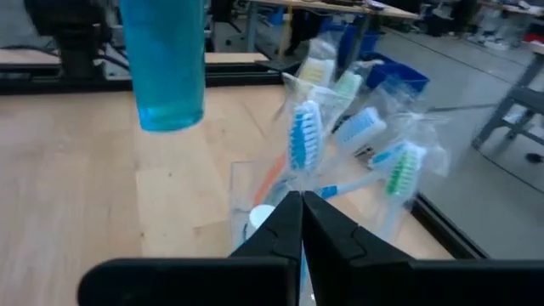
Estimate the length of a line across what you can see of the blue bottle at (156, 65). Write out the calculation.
Real size ≈ 3.2 cm
Opposite edges: (130, 65), (204, 65)
Size in the image = 204 - 130 = 74 px
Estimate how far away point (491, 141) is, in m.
2.374
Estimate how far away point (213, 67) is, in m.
0.554
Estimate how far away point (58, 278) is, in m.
0.218
